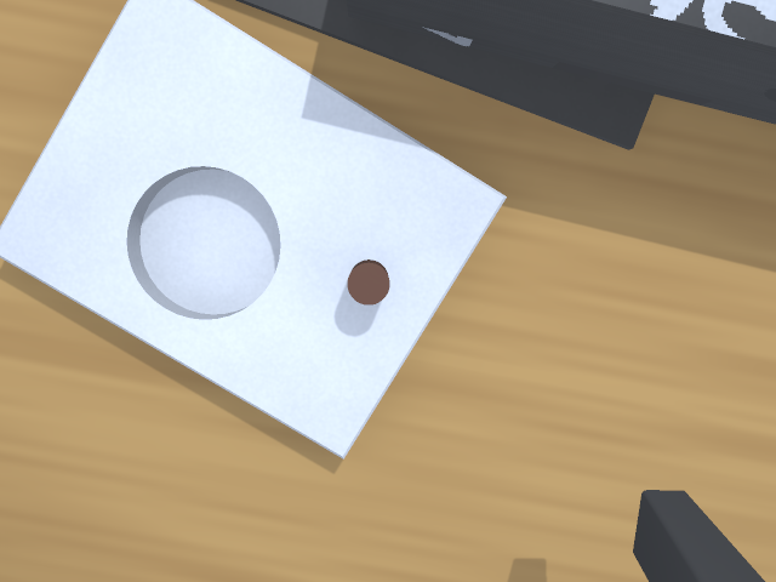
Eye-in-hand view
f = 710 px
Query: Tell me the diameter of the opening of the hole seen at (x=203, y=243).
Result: 2.7 cm
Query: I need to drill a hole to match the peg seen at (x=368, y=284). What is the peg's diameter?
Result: 0.7 cm
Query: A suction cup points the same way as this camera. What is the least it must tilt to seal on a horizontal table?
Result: 6 deg
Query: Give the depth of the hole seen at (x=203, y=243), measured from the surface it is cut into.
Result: 0.7 cm
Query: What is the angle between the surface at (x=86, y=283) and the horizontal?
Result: 0 deg
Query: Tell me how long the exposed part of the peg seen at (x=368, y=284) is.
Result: 1.0 cm
